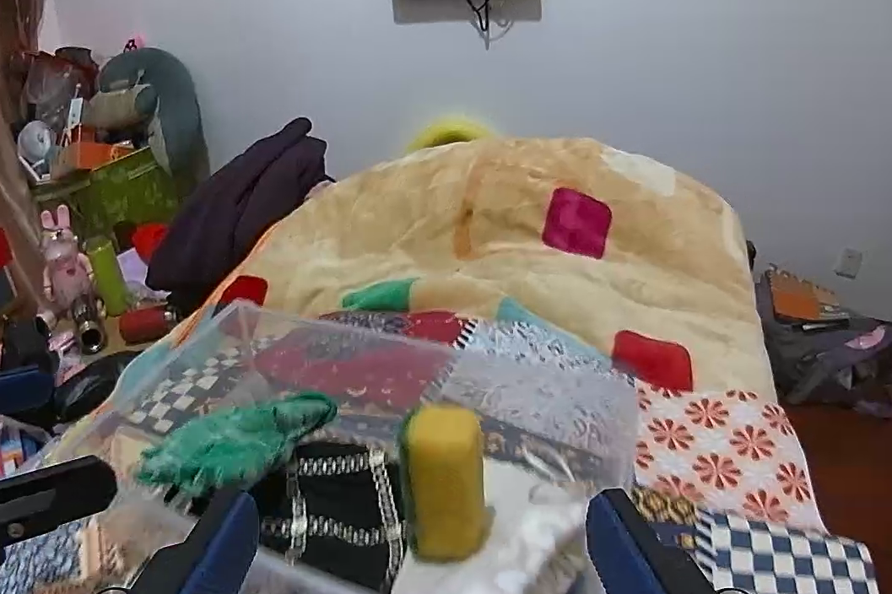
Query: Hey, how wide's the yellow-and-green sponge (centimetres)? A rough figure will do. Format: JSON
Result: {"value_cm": 3}
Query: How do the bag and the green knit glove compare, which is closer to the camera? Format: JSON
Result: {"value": "green knit glove"}
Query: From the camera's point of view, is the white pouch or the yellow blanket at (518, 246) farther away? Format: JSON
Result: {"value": "yellow blanket"}
